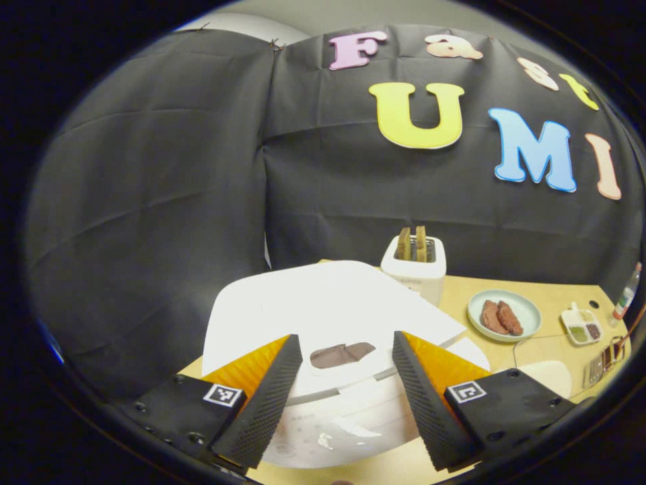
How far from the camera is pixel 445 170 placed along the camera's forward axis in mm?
595

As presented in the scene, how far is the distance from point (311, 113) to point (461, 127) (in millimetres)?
602

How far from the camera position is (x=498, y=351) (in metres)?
0.280

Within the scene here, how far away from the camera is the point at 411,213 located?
705 mm

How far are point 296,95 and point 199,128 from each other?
0.465 metres

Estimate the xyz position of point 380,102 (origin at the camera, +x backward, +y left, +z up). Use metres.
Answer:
(-0.619, -0.198, 0.593)

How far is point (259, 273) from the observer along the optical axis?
104.3cm

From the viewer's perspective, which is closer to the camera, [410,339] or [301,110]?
[410,339]

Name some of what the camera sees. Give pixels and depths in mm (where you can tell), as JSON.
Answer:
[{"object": "rice cooker", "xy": [328, 316]}, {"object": "toaster", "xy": [414, 267], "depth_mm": 413}]

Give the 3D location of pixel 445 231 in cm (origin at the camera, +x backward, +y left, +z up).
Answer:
(-66.2, -42.4, 4.6)

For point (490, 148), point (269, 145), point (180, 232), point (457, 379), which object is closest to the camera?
point (457, 379)

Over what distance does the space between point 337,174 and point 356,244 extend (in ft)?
1.058

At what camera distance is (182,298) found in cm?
69.6

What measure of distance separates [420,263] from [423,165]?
1.394 ft

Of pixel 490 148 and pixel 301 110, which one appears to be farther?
pixel 301 110

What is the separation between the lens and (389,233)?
2.515 feet

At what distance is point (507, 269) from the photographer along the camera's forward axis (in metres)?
0.565

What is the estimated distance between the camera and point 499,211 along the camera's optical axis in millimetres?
530
